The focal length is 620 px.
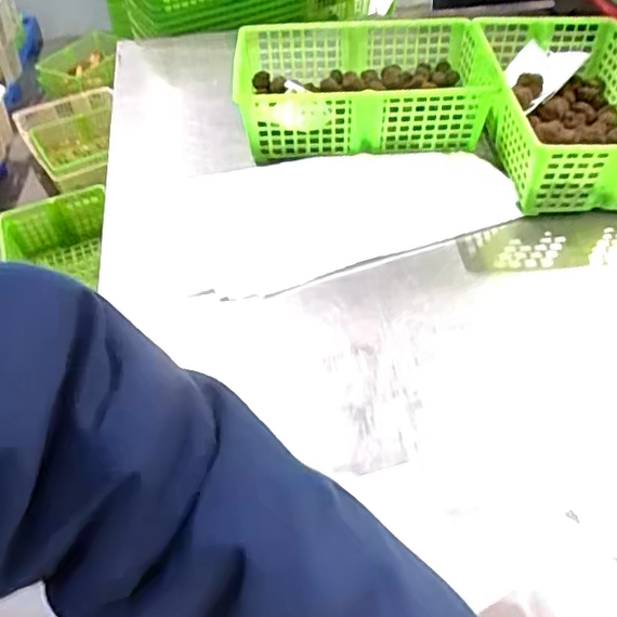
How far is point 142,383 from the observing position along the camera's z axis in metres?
0.254

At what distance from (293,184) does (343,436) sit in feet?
1.484

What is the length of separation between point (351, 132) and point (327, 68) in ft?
0.514

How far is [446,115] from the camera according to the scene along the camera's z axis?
2.569ft

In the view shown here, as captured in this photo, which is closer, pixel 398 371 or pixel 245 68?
pixel 398 371

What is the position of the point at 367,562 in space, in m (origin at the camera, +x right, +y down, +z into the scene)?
(0.025, 0.106, 0.260)

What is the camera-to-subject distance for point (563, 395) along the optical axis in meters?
0.578

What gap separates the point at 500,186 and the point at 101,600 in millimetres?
784

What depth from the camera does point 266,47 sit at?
2.945 ft

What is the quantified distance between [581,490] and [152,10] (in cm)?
114.1

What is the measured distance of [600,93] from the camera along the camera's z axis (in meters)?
0.856

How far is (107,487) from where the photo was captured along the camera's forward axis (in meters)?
0.236

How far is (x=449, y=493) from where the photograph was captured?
514mm

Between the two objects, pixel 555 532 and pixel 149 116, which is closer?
pixel 555 532

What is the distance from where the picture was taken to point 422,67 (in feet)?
2.968

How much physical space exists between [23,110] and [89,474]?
7.583 ft

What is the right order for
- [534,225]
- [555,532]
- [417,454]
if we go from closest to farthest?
[555,532] < [417,454] < [534,225]

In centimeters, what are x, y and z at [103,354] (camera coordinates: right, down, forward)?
(-8.4, 1.9, 25.7)

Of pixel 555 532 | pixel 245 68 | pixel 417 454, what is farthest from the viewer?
pixel 245 68

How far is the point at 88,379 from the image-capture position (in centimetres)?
24.7

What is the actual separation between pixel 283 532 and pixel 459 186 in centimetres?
73.8

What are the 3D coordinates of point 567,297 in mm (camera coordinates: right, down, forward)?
(276, -12, 665)

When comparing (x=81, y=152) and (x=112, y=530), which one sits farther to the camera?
(x=81, y=152)
